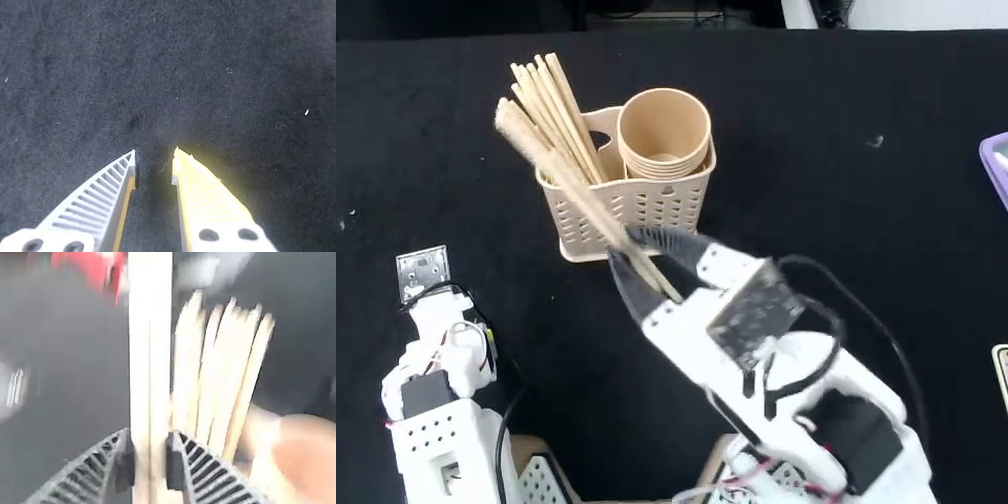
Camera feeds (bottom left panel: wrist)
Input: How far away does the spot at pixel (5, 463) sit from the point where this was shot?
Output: 37.5 cm
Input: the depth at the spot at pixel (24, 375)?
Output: 48.1 cm
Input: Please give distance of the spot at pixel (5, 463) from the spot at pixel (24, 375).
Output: 13.7 cm
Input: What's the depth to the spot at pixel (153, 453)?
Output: 12.8 cm
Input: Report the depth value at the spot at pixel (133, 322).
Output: 11.3 cm
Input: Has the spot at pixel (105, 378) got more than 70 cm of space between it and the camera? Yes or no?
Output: no
